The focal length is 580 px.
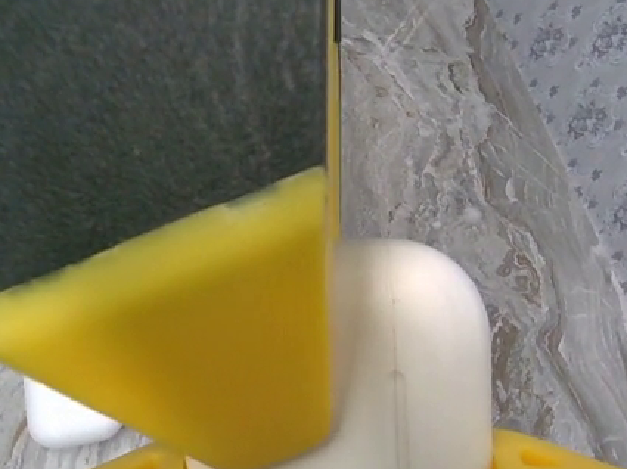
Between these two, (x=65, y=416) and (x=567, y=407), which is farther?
(x=567, y=407)

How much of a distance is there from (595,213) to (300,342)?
63.0cm

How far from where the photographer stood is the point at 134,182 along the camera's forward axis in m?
0.06

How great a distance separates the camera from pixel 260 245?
0.05 m

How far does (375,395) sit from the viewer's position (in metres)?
0.07

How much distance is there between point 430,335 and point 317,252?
0.03 m

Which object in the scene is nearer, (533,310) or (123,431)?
(123,431)

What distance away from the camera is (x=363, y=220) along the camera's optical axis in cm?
44.6

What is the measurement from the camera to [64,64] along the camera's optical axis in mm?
51

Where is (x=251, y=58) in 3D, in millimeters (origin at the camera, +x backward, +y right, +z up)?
(-52, -6, 16)

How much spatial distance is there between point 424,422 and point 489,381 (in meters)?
0.01

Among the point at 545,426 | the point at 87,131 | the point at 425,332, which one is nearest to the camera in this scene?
the point at 87,131

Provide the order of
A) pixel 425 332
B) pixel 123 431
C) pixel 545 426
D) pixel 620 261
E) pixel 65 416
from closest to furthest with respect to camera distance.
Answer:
1. pixel 425 332
2. pixel 65 416
3. pixel 123 431
4. pixel 545 426
5. pixel 620 261

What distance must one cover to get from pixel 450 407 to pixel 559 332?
0.46 metres

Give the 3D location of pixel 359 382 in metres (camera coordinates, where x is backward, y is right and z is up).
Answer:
(-0.073, 0.006, -0.019)

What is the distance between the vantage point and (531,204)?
0.56 m

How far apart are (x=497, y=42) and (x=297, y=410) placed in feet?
2.33

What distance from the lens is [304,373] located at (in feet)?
0.20

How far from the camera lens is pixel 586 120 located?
0.62 meters

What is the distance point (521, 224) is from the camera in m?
0.53

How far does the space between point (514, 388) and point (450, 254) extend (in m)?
0.12

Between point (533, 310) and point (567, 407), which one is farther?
point (533, 310)

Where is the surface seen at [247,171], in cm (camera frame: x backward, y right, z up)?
(-5.3, -0.6, 0.6)
